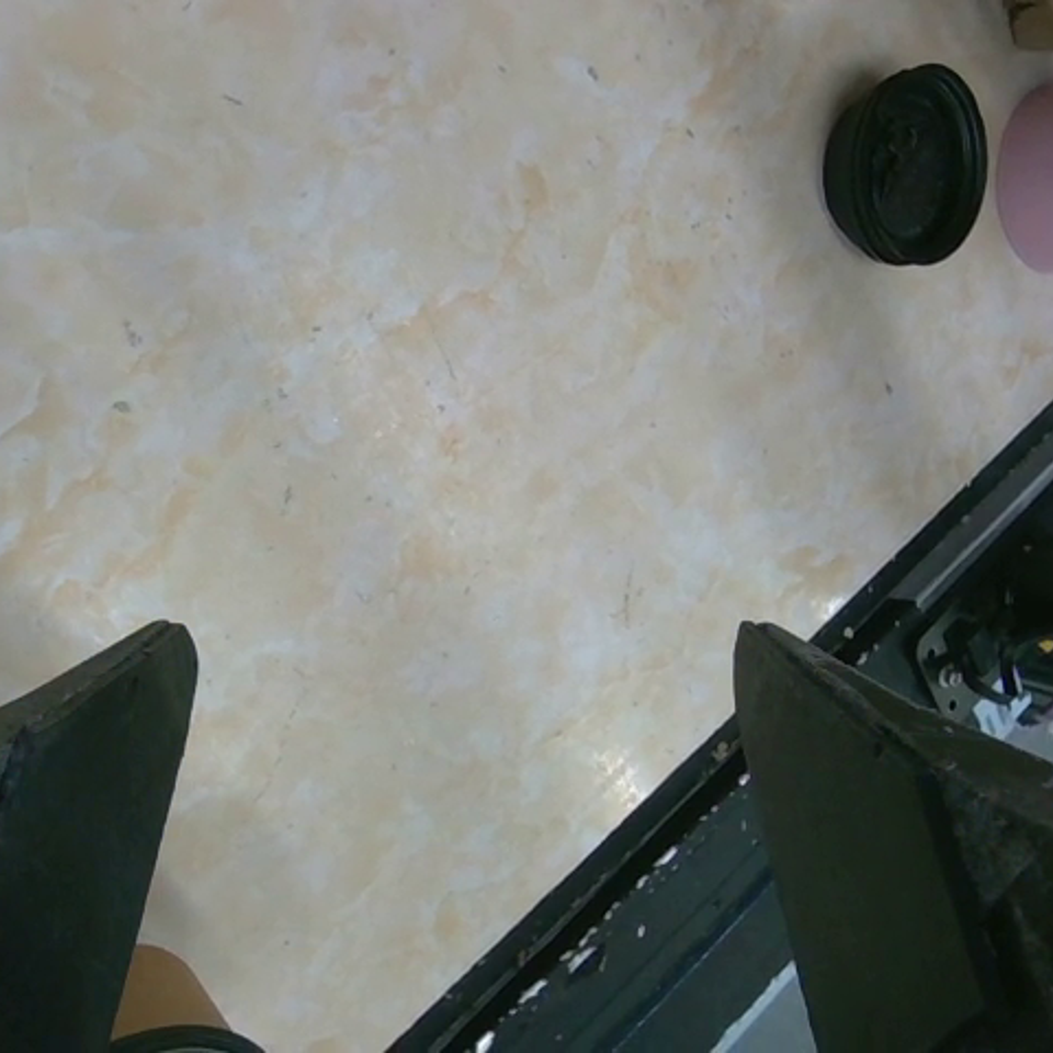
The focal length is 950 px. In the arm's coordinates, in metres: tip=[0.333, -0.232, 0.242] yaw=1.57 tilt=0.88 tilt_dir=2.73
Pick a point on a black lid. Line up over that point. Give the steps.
Black lid: at (907, 148)
Going straight down, the gripper lands at: (194, 534)
Offset right in the picture ≈ 0.341 m
Offset up in the picture ≈ 0.180 m
Picture right, in the arm's axes = (cos(yaw), sin(yaw)) = (cos(1.57), sin(1.57)) = (0.001, 1.000)
Picture up, in the arm's axes = (-sin(yaw), cos(yaw)) = (-1.000, 0.001)
Move = offset right × picture right + offset up × picture up = 0.341 × (0.001, 1.000) + 0.180 × (-1.000, 0.001) = (-0.180, 0.341) m
Target = tip + move = (0.333, -0.232) + (-0.180, 0.341) = (0.153, 0.109) m
Length of the move = √((-0.180)² + 0.341²) = 0.386 m
Lined up already (within 0.02 m)? 0.386 ≥ 0.02, so no
